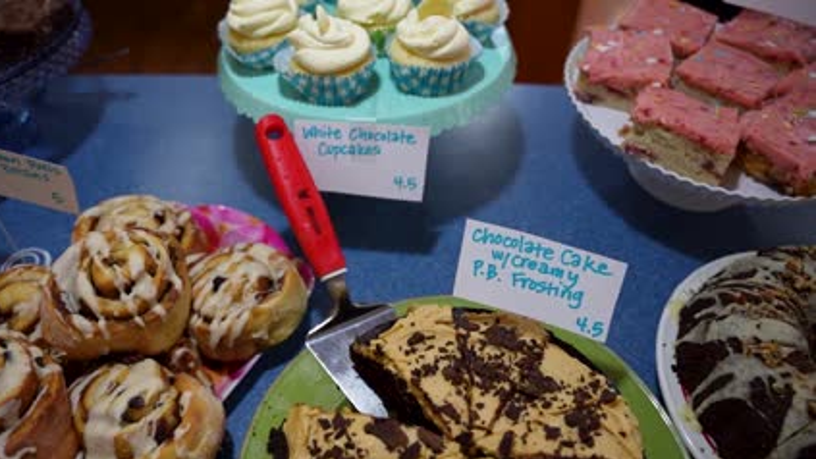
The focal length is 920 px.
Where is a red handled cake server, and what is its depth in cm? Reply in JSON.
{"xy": [323, 263], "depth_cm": 65.5}
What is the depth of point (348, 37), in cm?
73.8
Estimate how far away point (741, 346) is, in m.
0.59
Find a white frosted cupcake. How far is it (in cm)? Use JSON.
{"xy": [328, 60], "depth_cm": 71.9}
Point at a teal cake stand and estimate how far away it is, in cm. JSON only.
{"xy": [380, 97], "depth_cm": 75.7}
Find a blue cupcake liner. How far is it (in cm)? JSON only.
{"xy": [326, 83], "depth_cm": 72.4}
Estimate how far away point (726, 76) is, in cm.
77.7
